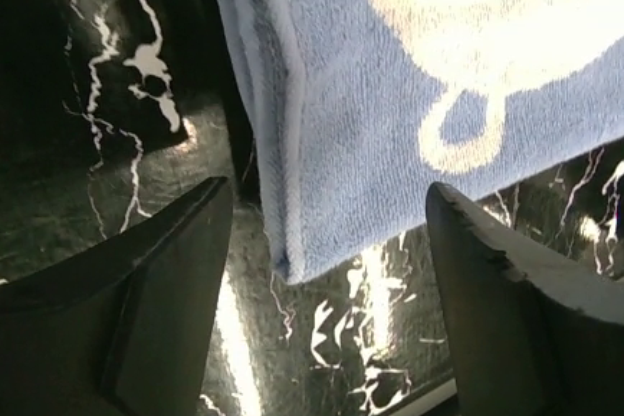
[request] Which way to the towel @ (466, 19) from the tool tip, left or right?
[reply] right
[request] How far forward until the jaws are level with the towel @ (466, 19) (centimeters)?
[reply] 5.4cm
